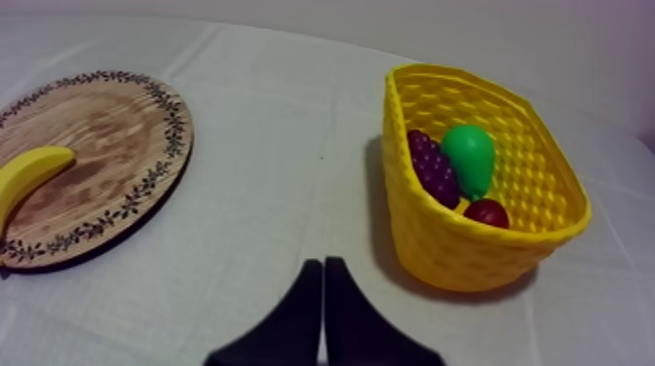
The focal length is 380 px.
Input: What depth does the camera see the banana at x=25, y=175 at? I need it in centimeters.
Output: That's 27.2 cm.
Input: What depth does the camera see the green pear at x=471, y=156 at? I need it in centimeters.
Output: 37.5 cm from the camera.
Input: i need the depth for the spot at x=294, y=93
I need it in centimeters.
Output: 47.4 cm from the camera.
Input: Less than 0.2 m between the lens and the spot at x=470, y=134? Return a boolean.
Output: False
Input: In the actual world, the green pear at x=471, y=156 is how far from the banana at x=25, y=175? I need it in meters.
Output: approx 0.448 m
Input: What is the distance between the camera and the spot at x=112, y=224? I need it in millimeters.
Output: 280 mm.
